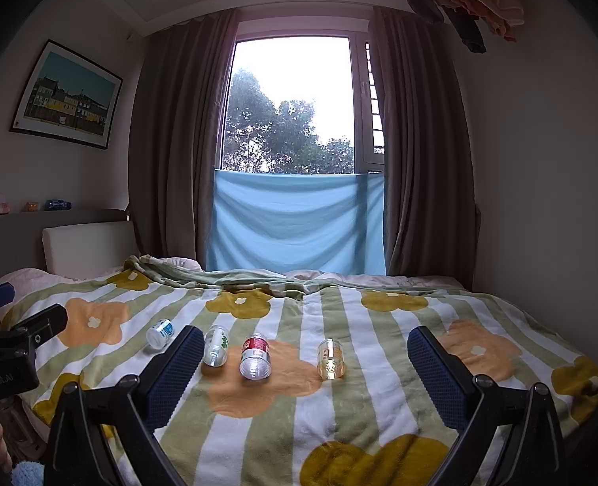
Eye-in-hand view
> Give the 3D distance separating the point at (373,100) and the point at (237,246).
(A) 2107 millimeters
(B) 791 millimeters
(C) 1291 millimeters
C
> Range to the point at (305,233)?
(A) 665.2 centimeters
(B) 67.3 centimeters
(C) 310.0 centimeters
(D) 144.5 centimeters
D
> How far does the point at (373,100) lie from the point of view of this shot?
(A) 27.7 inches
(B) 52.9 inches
B
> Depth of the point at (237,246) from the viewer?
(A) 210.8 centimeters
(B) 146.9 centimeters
B
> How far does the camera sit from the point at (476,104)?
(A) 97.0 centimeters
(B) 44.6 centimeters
A
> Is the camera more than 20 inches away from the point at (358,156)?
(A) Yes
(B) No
A
